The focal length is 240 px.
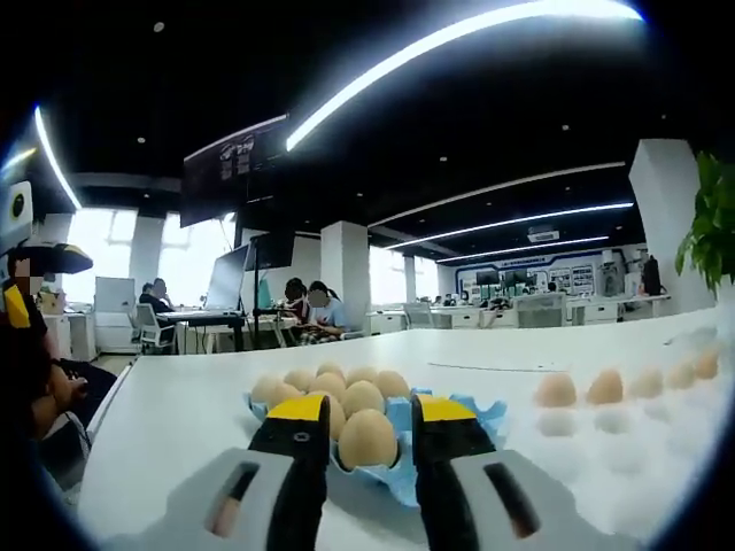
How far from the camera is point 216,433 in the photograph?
0.180m

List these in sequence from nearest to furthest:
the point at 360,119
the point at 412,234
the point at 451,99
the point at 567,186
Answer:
the point at 451,99, the point at 360,119, the point at 567,186, the point at 412,234

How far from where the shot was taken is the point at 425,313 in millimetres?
3063

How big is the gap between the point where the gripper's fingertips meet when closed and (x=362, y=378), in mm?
136

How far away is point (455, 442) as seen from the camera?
67 millimetres

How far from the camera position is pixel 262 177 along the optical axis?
756 mm

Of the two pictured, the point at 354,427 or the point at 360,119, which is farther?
the point at 360,119

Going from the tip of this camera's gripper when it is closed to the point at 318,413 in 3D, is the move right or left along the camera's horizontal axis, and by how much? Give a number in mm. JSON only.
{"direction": "left", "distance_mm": 32}

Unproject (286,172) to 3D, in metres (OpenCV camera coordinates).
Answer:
(-1.206, -1.591, 3.041)

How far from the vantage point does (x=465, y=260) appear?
18.437 ft

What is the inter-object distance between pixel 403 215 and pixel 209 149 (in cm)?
404.1

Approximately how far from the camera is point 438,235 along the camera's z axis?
5.335 m

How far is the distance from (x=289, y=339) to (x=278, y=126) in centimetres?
202.8

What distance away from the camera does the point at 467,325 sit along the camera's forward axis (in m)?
2.647

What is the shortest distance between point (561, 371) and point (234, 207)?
107.7 centimetres

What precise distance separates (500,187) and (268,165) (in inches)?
146.52

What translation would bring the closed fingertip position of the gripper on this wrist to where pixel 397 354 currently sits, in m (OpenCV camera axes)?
(0.059, 0.130, 0.493)

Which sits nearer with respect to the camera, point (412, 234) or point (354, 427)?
point (354, 427)

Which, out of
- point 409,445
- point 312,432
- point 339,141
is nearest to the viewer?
point 312,432

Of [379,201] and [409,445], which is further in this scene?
[379,201]

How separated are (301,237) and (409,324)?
11.096ft

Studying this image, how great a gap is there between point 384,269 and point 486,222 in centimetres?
265.0

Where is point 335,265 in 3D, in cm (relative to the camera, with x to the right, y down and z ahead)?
(-68.4, -35.9, 465.0)

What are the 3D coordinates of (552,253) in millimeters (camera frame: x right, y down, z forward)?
(4245, -730, 4465)

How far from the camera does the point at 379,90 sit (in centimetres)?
177.6

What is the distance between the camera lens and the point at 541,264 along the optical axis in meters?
4.655

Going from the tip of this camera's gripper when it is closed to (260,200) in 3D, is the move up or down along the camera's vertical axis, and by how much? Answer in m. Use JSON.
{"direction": "up", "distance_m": 0.359}
